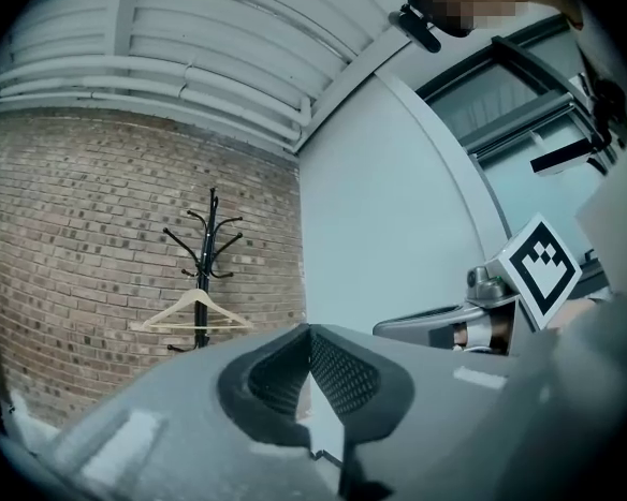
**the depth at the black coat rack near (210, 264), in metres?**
0.621 m from the camera.

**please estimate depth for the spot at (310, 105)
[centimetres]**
The spot at (310, 105) sits about 116.2 cm away.

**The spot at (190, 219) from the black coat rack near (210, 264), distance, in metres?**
Estimated: 0.381 m.

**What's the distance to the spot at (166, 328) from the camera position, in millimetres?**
Estimated at 570 mm.

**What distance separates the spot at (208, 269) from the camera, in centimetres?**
The depth is 60.4 cm.

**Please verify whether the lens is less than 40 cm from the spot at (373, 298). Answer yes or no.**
no

